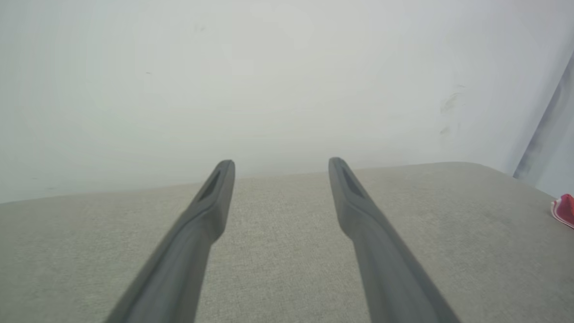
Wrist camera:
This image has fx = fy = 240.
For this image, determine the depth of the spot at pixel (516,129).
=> I'd estimate 85.2 cm.
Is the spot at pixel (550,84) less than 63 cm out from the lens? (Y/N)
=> N
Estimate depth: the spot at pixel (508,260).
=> Somewhere near 28.6 cm.
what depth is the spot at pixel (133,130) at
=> About 52.5 cm.
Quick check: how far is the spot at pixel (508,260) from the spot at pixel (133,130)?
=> roughly 68.7 cm
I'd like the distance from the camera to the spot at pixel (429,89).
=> Looks like 67.4 cm.
